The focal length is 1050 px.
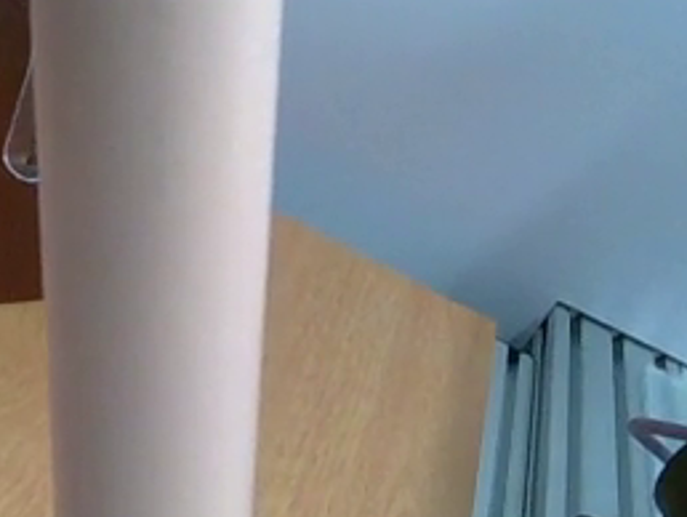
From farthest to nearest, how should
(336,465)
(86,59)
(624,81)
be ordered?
(624,81) → (336,465) → (86,59)

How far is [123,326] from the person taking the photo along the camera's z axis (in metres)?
0.060

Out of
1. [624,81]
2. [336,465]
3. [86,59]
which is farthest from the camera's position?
[624,81]

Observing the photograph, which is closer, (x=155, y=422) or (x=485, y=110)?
(x=155, y=422)

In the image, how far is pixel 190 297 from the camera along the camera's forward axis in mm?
60

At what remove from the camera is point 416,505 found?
1.622ft

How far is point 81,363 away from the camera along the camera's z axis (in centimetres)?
6.2

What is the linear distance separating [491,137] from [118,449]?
62.4cm

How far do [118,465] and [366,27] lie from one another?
1.999 feet

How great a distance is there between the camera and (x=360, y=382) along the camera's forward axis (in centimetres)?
55.5

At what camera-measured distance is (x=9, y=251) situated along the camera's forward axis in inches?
18.18

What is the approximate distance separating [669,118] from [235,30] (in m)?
0.632

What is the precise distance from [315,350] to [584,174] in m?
0.221

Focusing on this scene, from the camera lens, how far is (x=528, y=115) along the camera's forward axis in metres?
0.664

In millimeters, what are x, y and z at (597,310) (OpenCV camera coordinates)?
(161, 35, 715)

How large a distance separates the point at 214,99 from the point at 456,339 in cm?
58.3

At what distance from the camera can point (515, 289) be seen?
716mm

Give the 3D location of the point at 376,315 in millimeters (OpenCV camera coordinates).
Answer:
(18, 34, 614)

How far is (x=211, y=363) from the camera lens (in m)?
0.063

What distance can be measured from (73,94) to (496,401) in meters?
0.578

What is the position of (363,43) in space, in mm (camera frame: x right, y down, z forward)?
(10, -129, 657)

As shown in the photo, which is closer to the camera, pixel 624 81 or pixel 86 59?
pixel 86 59
